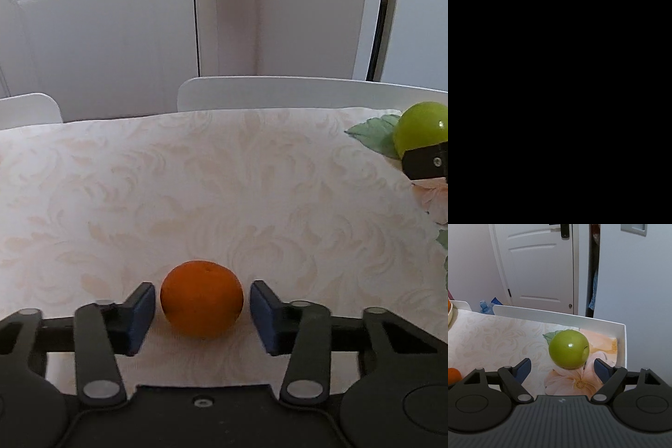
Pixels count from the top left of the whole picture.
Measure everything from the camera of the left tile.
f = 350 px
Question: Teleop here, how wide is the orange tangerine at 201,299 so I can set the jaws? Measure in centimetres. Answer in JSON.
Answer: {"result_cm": 3.4}

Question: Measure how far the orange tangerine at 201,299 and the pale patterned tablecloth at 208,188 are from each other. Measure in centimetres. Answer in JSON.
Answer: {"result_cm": 10.3}

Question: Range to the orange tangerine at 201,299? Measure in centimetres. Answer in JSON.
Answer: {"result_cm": 13.2}

